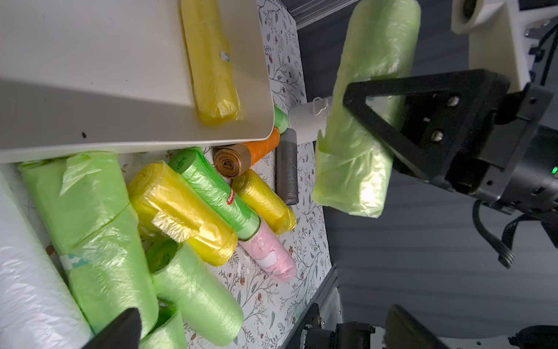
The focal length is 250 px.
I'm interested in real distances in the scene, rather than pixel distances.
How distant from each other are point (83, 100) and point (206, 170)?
0.12 m

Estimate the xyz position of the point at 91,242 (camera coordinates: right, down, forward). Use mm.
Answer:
(-131, 45, 162)

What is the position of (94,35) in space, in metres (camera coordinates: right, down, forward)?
(-0.170, -0.119, 0.216)

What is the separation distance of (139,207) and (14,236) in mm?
81

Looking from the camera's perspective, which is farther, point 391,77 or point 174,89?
point 174,89

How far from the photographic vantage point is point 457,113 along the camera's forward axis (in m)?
0.15

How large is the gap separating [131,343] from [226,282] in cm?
27.1

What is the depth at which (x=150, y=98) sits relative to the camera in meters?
0.26

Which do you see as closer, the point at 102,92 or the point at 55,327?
the point at 55,327

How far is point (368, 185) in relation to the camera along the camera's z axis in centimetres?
17.9

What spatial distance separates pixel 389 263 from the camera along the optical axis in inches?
28.72

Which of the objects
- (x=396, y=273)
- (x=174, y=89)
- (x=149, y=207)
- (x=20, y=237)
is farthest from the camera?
(x=396, y=273)

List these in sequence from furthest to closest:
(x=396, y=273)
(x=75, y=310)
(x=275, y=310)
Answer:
(x=396, y=273) → (x=275, y=310) → (x=75, y=310)

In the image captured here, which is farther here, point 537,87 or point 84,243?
point 84,243

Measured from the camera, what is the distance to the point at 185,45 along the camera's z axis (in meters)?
0.32

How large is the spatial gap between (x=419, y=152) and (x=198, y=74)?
10.11 inches

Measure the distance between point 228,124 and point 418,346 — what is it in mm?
300

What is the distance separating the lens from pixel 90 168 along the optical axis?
0.540 ft

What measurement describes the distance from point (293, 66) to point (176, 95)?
47.1 centimetres

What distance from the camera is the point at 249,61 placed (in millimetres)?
364

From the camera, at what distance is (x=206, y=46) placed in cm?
29.6

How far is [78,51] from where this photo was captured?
202 millimetres

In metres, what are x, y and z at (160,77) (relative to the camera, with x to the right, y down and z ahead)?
(-0.136, -0.104, 0.275)
